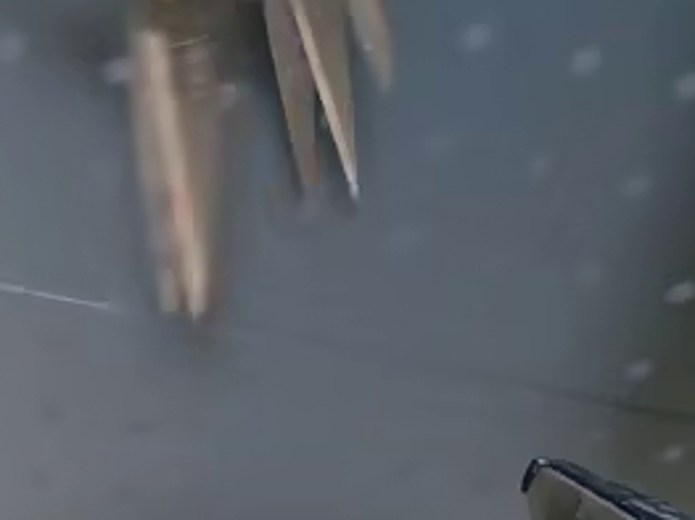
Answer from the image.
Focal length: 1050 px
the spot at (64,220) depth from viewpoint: 24.1 centimetres
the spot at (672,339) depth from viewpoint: 28.3 centimetres
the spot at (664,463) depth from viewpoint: 30.5 centimetres
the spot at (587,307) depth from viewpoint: 27.5 centimetres
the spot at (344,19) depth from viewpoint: 22.3 centimetres
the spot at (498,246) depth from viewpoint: 26.2 centimetres
